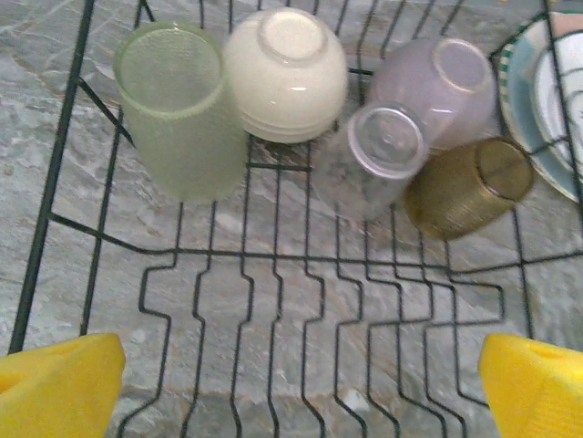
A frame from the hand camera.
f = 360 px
1. Which way should the camera turn, right or left, for the green-striped plate at (523, 91) to leave the frame before whatever is at the centre of the current view does?
left
2. Is a small leftward camera yaw a good way to centre the lavender bowl at (433, 91)?
no
3. Hit the frosted greenish cup at (178, 109) sideways toward the farthest side edge of the frame. Which way is that, right or left?
right
